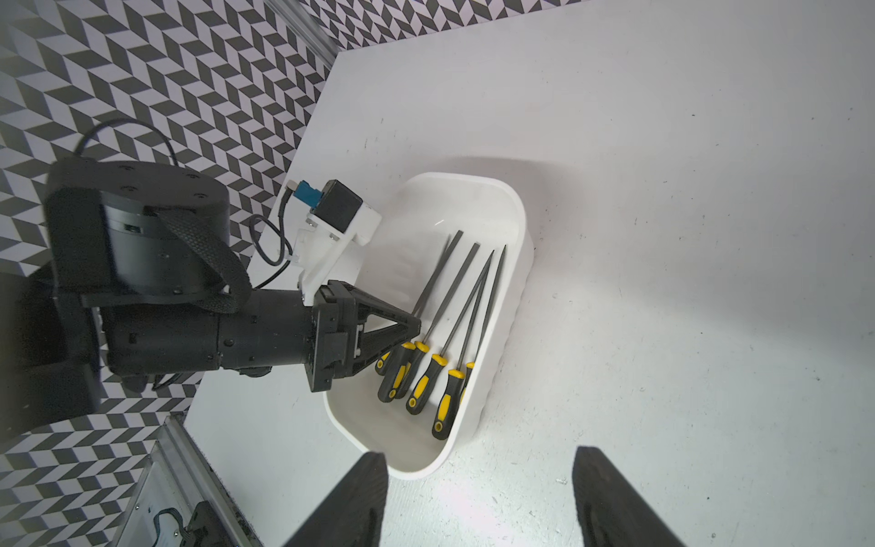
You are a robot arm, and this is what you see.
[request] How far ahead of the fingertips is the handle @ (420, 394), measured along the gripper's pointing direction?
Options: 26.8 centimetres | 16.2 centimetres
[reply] 16.2 centimetres
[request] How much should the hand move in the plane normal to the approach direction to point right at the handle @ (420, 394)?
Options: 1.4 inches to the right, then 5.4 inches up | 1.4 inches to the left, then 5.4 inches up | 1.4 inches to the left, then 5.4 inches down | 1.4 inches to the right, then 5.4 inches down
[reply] 1.4 inches to the left, then 5.4 inches down
